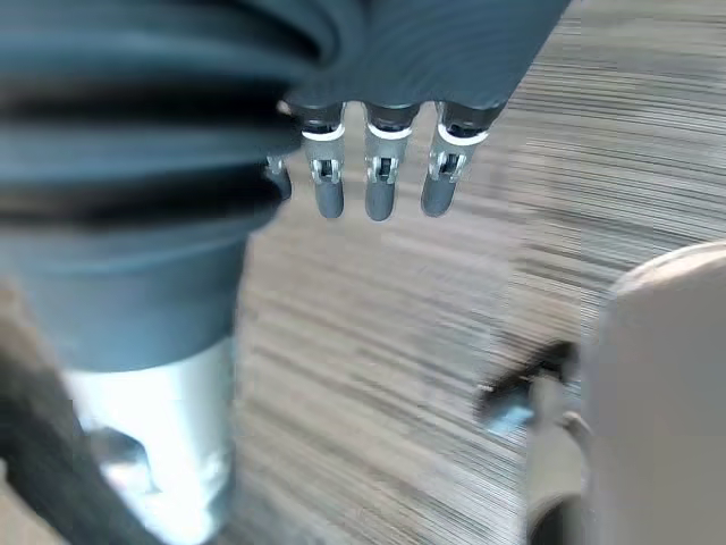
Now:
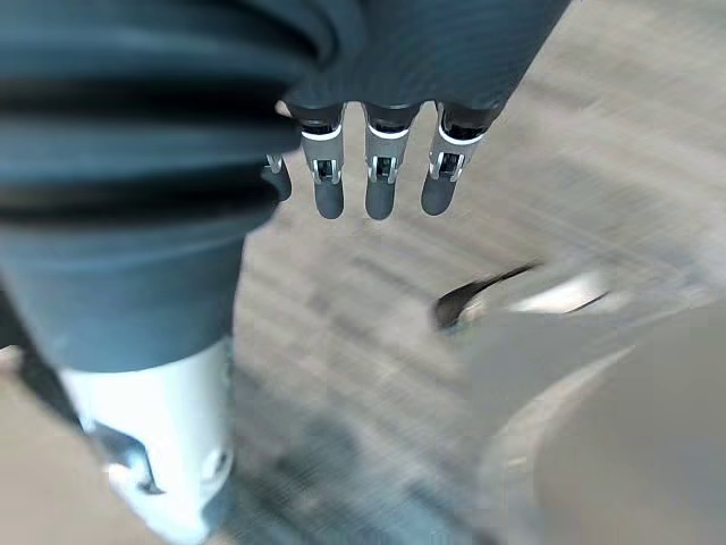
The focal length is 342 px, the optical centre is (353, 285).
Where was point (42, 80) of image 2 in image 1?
on the gripper
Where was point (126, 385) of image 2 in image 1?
on the gripper
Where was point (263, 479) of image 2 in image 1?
hidden
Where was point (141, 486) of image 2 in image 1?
on the gripper
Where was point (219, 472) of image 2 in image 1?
on the gripper
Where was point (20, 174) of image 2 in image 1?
on the gripper
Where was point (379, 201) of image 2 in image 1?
on the gripper
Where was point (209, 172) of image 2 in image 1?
on the gripper
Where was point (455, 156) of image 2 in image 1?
on the gripper
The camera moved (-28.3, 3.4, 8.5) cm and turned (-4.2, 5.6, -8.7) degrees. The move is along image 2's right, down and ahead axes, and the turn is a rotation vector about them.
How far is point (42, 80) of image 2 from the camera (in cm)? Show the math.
In image 1: it moves with the camera, so can't triangulate
Depth by eye ≈ 4.0 cm
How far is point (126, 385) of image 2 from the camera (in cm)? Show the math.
In image 1: it moves with the camera, so can't triangulate
Depth by eye ≈ 6.5 cm
